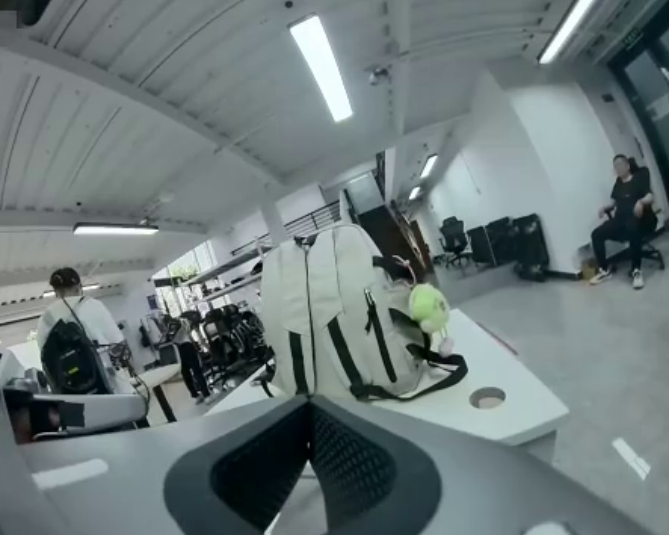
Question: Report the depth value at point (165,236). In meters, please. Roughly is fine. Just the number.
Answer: 3.5

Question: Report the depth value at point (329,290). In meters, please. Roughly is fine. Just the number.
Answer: 0.5

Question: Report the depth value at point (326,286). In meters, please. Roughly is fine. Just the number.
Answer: 0.5

